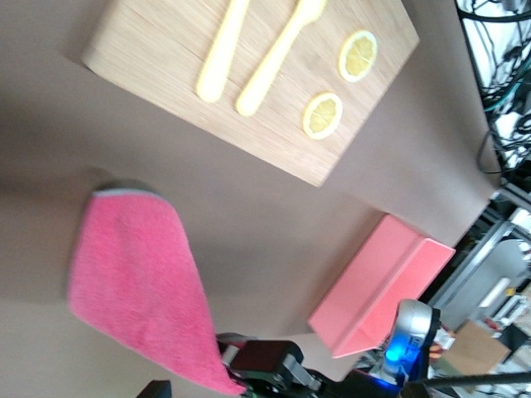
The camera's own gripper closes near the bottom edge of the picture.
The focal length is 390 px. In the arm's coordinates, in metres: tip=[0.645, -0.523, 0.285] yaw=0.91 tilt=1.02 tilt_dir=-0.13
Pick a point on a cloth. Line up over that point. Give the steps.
Cloth: pixel (140, 288)
Where the gripper would land: (61, 100)
Gap right in the image ~ -0.030 m, ignoring height (the point only appears right of the landing spot because of the viewpoint)
Gap up in the image ~ -0.180 m
Image right, in the arm's axes = (cos(yaw), sin(yaw)) = (cos(0.91), sin(0.91)) = (0.614, 0.790)
Image up, in the arm's axes = (-sin(yaw), cos(yaw)) = (-0.790, 0.614)
Move = gap right * image right + gap up * image up = -0.030 * (0.614, 0.790) + (-0.180) * (-0.790, 0.614) = (0.124, -0.134) m
Goal = tip + move = (0.645, -0.523) + (0.124, -0.134) = (0.769, -0.657) m
Distance to move = sqrt(0.124**2 + (-0.134)**2) = 0.183 m
Lined up before the move (within 0.02 m)? 0.183 >= 0.02, so no
